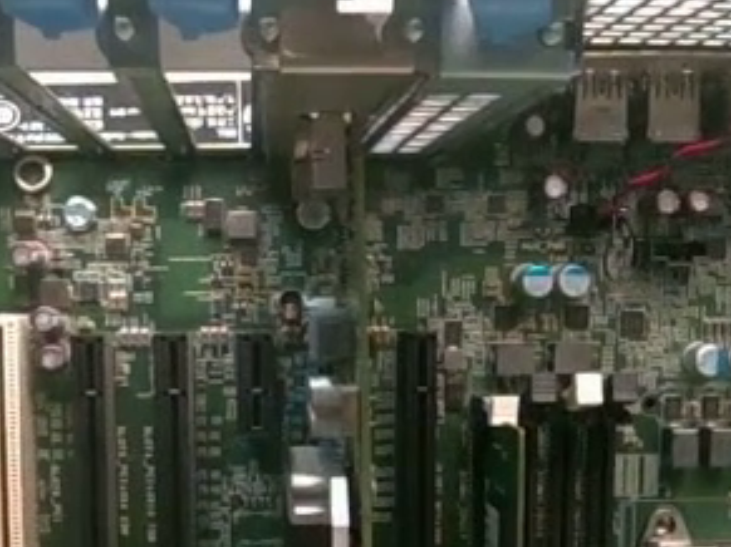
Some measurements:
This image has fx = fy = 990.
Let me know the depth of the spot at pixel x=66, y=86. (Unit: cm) 17.4 cm
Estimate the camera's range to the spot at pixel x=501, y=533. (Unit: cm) 23.4 cm
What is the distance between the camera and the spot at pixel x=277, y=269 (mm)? 251 mm
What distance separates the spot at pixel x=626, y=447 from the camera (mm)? 261 mm
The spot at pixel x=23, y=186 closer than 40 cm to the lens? yes
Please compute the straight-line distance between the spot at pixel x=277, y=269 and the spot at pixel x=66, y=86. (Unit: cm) 8.9 cm
